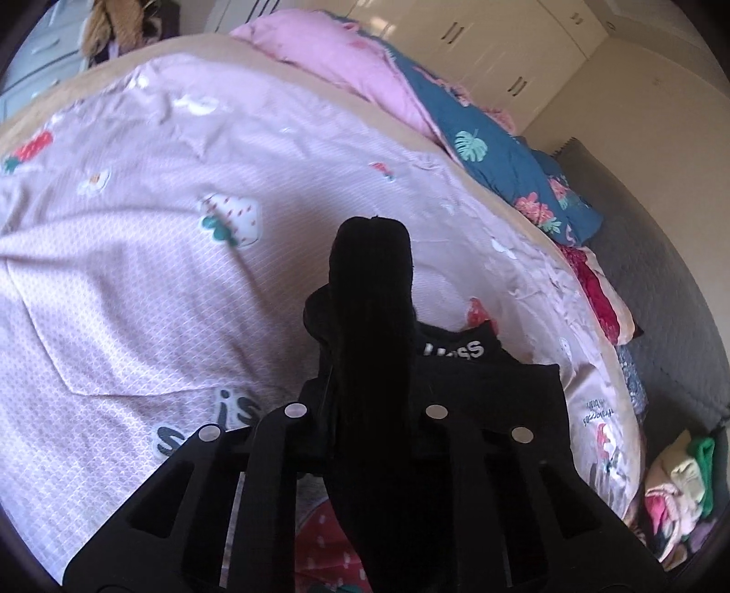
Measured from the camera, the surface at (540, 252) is 0.69 m away.
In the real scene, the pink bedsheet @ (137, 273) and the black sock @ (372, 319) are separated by 0.16 m, point to point.
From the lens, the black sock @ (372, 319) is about 0.10 m away.
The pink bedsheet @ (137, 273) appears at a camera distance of 0.14 m.
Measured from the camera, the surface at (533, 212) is 0.92 m away.
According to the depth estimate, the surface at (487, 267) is 0.43 m from the camera.
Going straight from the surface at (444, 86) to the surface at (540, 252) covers 0.68 m.
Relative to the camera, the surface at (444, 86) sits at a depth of 0.80 m.
